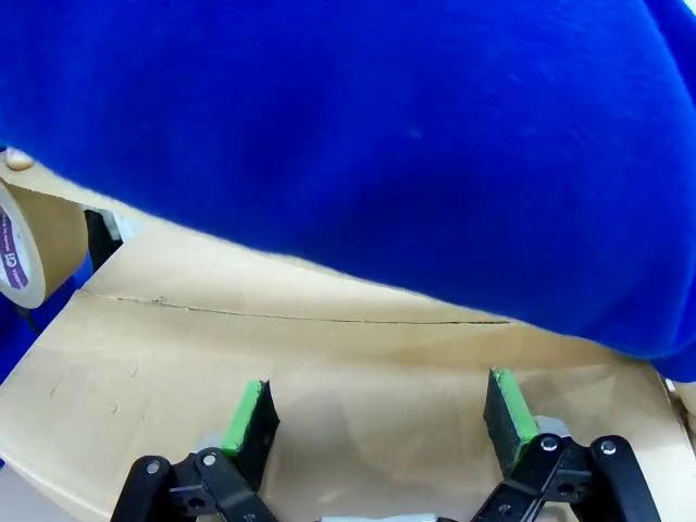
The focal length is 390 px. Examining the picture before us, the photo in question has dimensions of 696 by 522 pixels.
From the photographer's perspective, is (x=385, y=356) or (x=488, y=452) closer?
(x=488, y=452)

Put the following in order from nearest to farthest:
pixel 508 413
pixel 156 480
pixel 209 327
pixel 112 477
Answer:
pixel 156 480 < pixel 508 413 < pixel 112 477 < pixel 209 327

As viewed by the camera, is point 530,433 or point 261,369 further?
point 261,369

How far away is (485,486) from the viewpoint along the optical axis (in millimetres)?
210

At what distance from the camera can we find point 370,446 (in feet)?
0.796

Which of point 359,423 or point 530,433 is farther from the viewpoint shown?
point 359,423

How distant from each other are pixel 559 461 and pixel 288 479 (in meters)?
0.175

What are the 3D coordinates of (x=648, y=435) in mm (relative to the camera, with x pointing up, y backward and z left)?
(-126, -214, -224)

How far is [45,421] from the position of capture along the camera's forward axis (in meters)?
0.251

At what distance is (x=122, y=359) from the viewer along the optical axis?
0.313m

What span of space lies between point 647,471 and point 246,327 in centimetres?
34.8

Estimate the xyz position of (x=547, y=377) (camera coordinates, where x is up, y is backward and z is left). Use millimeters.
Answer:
(-65, -204, -116)

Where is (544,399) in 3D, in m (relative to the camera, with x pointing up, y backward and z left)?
(-0.073, -0.190, -0.108)

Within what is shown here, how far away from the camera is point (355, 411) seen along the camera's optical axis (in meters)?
0.266

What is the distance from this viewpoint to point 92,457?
23.0cm

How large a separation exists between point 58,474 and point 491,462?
316 mm

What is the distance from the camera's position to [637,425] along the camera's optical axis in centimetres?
21.1

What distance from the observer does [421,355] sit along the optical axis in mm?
305

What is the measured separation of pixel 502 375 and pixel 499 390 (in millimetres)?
11

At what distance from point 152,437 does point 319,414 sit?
0.416 feet

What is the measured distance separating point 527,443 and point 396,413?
14.8cm

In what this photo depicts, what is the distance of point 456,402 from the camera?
0.871 ft

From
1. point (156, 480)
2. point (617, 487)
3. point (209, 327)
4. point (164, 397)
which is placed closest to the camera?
point (617, 487)
